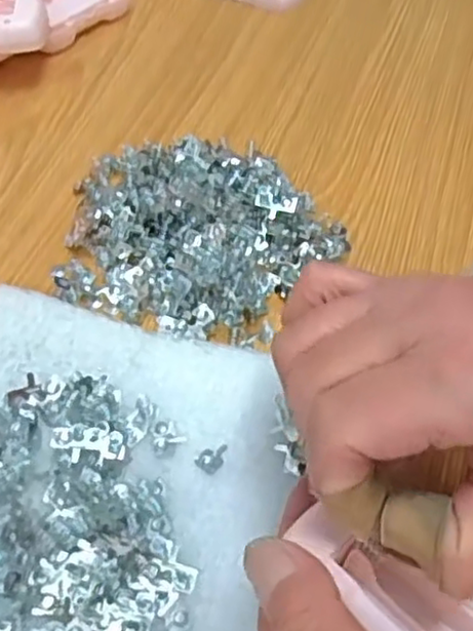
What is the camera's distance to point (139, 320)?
0.34 metres

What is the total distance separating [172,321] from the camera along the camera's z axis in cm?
33.1

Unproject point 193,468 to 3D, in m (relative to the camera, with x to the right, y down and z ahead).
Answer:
(-0.017, 0.061, 0.287)

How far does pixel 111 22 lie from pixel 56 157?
0.15 metres

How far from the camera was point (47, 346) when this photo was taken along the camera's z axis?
1.063 feet

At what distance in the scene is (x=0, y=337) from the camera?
330 mm

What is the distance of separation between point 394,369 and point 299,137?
10.30 inches

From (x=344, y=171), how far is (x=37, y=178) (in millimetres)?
180

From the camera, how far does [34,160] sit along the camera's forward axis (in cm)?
41.6

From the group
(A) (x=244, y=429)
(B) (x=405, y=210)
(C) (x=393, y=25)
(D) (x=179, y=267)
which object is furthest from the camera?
(C) (x=393, y=25)

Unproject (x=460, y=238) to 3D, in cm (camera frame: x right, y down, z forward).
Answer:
(12.0, -4.2, 36.5)

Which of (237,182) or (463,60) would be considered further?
(463,60)

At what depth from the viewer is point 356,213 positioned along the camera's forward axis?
0.38 meters

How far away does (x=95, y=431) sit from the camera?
29.2 cm

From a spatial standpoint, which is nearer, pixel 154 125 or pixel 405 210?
pixel 405 210

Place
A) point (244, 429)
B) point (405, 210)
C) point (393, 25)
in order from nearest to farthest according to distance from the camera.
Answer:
point (244, 429) → point (405, 210) → point (393, 25)

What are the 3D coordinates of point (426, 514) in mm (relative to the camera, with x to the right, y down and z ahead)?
(55, 57, 204)

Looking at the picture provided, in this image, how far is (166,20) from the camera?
20.13 inches

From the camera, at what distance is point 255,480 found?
0.931 feet

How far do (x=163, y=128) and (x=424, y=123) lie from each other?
0.541 feet

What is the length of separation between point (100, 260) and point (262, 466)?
14.1 centimetres

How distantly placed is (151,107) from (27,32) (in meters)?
0.09
